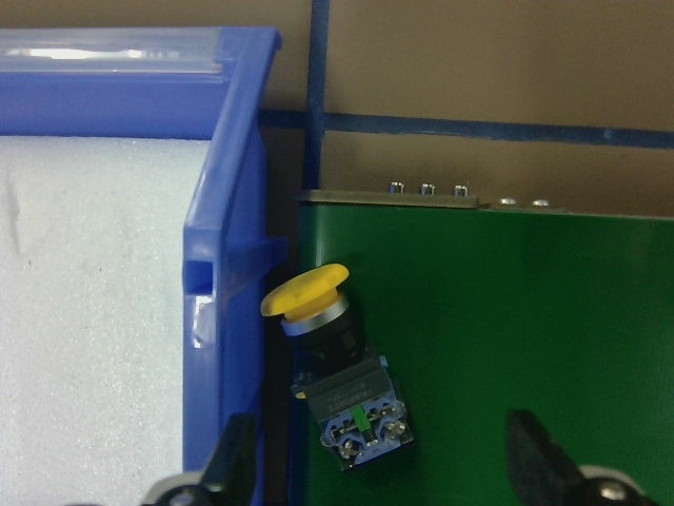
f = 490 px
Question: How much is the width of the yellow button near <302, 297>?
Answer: approximately 1.9 centimetres

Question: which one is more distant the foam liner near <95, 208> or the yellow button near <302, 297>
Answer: the foam liner

